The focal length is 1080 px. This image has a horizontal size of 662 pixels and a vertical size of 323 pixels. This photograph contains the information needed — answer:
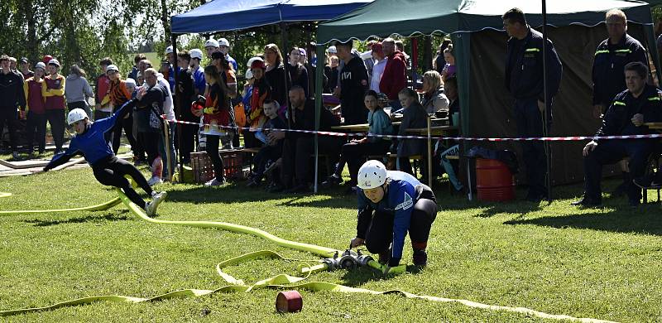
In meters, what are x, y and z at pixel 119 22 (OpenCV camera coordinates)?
(-6.49, -4.26, 33.28)

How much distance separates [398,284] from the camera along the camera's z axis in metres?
8.41

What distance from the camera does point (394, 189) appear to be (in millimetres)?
8672

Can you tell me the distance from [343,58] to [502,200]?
3.86 m

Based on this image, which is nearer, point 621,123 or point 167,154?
point 621,123

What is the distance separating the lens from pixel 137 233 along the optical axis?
12.0m

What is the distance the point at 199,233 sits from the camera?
11766 millimetres

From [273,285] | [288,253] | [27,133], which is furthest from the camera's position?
[27,133]

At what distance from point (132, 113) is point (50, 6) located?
15.3 m

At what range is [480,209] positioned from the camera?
1245 centimetres

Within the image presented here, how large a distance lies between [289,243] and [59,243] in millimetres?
2620

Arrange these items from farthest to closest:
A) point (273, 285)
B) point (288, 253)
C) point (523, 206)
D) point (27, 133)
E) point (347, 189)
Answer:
point (27, 133)
point (347, 189)
point (523, 206)
point (288, 253)
point (273, 285)

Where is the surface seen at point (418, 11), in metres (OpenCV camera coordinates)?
(1.11, -1.91, 13.80)

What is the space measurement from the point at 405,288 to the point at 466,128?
5494mm

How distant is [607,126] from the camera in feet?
40.0

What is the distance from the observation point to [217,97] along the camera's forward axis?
16.8 metres

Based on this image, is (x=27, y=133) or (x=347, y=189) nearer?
(x=347, y=189)

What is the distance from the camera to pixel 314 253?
1007 cm

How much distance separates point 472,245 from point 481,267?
1.05m

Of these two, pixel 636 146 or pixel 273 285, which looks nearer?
pixel 273 285

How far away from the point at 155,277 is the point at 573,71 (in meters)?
7.16

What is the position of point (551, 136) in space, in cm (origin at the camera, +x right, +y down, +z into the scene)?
(284, -32, 1395)

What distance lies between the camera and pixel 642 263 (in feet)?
28.5
